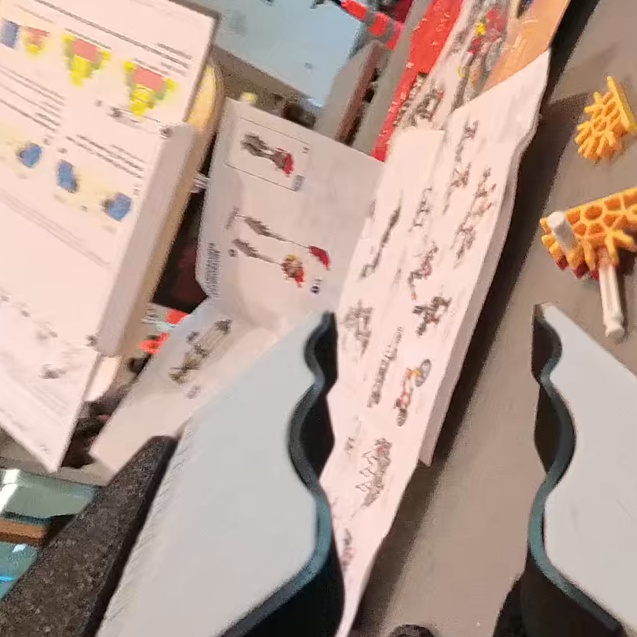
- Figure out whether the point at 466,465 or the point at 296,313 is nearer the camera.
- I'd say the point at 466,465.
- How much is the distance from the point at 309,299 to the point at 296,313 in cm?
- Roughly 1.9 cm.
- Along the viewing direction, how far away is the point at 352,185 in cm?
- 50.7 cm.
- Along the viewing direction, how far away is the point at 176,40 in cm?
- Maybe 53.4 cm.
